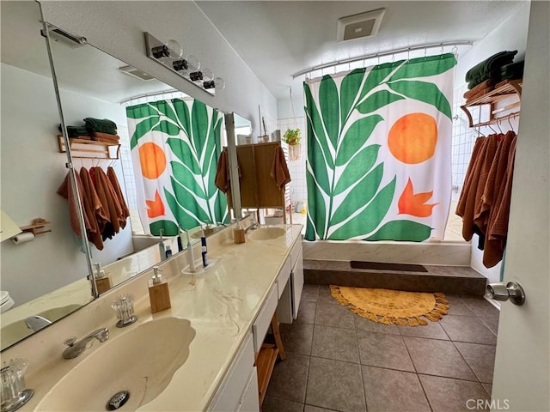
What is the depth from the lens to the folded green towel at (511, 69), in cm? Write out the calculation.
Edge pixels: (501, 69), (523, 69)
Physical size across the line of sight ≈ 15.8 cm
Size in the image = 523 − 501 = 22 px
Focal length ≈ 220 px
Depth = focal length × physical size / size in the image = 220 × 15.8 / 22 = 158.0 cm
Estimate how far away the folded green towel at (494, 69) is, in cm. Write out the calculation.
Edge pixels: (465, 82), (517, 52)
Physical size across the line of sight ≈ 45.0 cm
Size in the image = √((517 − 465)² + (82 − 52)²) = 60 px
Depth = focal length × physical size / size in the image = 220 × 45.0 / 60 = 165.0 cm
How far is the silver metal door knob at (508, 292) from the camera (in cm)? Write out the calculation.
Edge pixels: (486, 287), (525, 296)
Physical size across the line of sight ≈ 11.3 cm
Size in the image = √((525 − 486)² + (296 − 287)²) = 40 px
Depth = focal length × physical size / size in the image = 220 × 11.3 / 40 = 62.1 cm
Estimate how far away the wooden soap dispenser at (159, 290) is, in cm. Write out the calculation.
Edge pixels: (155, 266), (161, 311)
Physical size across the line of sight ≈ 19.2 cm
Size in the image = √((161 − 155)² + (311 − 266)²) = 45 px
Depth = focal length × physical size / size in the image = 220 × 19.2 / 45 = 93.9 cm
